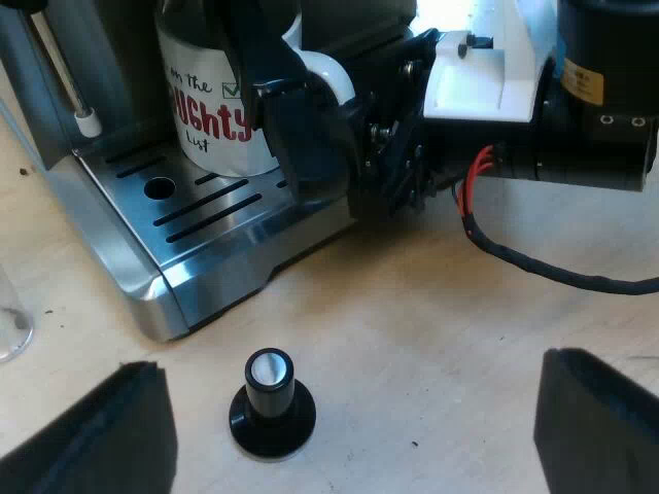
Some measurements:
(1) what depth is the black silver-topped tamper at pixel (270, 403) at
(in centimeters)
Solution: 31.8
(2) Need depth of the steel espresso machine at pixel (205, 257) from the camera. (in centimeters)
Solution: 36.3
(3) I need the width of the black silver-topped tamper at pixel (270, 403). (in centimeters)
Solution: 4.7
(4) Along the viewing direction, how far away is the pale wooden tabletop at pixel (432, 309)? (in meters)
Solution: 0.416
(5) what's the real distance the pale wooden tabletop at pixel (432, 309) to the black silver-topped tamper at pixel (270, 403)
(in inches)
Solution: 5.7
